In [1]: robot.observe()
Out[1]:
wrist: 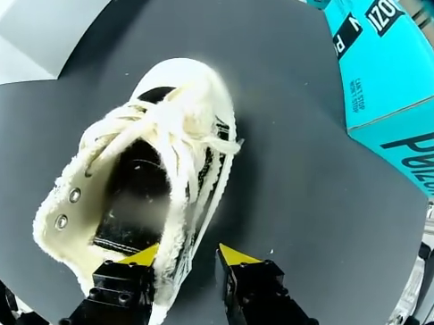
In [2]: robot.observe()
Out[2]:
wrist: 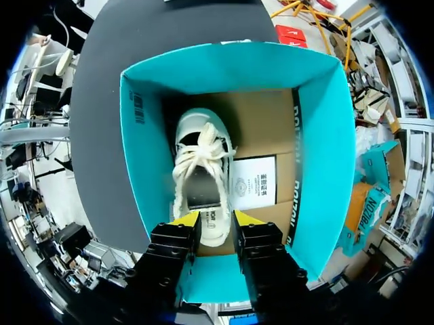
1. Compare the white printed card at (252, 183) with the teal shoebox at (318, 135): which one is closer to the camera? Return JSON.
{"result": "teal shoebox"}
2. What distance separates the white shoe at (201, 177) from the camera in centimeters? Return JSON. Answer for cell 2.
{"result_cm": 22.4}
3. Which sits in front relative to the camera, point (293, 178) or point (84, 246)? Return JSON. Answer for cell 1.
{"result": "point (84, 246)"}
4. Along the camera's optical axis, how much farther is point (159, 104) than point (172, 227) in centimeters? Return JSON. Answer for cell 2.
{"result_cm": 13.0}
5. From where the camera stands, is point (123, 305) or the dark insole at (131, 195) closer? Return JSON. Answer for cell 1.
{"result": "point (123, 305)"}
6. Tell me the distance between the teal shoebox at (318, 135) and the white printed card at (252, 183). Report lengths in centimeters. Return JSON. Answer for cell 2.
{"result_cm": 16.5}
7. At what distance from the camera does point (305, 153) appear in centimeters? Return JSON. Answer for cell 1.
{"result_cm": 18.9}
